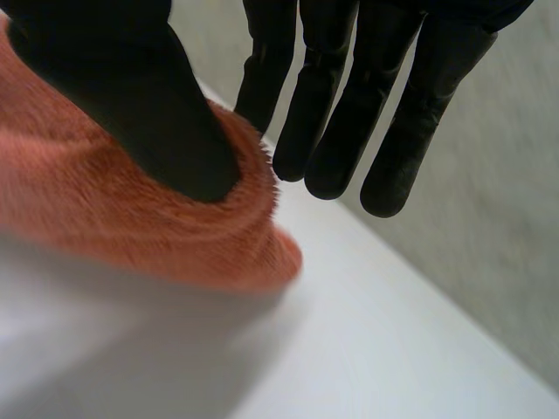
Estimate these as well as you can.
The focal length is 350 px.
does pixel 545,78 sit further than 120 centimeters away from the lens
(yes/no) no
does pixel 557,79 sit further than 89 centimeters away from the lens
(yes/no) no
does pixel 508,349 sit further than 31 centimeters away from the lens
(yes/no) yes
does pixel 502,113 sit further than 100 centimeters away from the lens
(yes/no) no
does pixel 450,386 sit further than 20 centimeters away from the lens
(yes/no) yes
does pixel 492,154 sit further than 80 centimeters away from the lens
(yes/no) no
